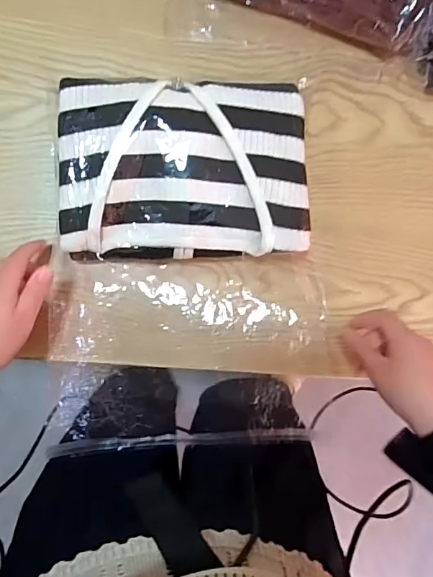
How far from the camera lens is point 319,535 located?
51.0cm

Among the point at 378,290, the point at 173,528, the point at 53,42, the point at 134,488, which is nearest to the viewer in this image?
the point at 173,528

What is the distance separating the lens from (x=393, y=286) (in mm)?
526

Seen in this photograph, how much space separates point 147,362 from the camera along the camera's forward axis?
47.7 centimetres

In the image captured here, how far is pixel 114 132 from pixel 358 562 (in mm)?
1427

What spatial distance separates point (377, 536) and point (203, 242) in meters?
1.30

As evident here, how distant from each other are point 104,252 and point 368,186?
11.71 inches

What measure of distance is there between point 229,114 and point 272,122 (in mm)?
42

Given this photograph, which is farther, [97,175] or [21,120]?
[21,120]

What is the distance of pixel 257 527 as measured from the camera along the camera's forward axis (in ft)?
1.29

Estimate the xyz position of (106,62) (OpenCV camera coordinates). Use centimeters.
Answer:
(-11.7, -23.9, 46.3)

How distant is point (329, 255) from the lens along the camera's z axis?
50.9 centimetres

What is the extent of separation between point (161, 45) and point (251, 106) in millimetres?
131

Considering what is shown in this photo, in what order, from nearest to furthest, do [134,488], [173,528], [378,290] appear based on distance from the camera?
[173,528], [134,488], [378,290]

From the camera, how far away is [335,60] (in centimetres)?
50.2

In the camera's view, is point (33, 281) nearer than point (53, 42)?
Yes

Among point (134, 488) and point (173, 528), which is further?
point (134, 488)

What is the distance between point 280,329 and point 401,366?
0.12m

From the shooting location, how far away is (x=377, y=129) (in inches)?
20.11

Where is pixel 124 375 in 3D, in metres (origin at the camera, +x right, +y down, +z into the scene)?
(-0.098, 0.092, 0.480)

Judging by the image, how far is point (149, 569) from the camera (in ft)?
1.12

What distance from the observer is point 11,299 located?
386 millimetres

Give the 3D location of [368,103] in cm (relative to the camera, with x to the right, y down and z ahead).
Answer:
(16.6, -20.5, 50.7)
